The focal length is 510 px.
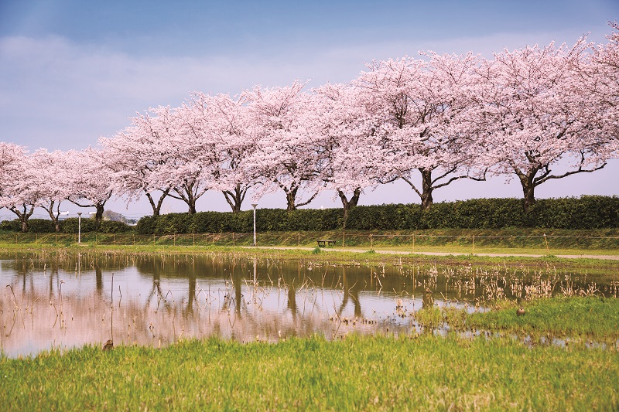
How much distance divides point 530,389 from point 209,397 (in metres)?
3.66

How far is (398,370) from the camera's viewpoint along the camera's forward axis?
261 inches

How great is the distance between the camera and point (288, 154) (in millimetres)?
44812

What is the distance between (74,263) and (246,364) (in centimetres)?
2461

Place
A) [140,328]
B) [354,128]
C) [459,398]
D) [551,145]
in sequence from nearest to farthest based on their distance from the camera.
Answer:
[459,398] < [140,328] < [551,145] < [354,128]

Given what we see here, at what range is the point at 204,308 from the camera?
13.2 m

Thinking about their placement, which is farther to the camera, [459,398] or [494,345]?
[494,345]

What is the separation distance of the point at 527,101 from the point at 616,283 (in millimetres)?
22408

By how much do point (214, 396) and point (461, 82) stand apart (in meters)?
38.3

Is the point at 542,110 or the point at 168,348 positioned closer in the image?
the point at 168,348

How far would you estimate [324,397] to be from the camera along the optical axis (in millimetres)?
5695

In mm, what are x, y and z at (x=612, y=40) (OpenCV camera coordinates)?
(18063, -9874, 30500)

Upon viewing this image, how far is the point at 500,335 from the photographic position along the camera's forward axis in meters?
9.36

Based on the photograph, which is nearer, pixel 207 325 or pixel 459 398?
pixel 459 398

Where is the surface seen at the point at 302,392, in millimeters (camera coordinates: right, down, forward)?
(-84, 2133, 5852)

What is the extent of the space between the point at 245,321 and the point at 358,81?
34.0 meters

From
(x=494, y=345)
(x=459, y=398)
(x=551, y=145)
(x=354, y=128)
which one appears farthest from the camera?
(x=354, y=128)

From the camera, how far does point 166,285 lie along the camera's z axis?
1855 centimetres

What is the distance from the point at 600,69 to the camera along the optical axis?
104 feet

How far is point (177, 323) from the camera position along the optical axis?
11.5 m

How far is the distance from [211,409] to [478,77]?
128 feet

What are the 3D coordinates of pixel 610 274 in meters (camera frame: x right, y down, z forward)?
(11.63, 2.66, 19.78)

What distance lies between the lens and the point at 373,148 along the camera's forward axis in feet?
132
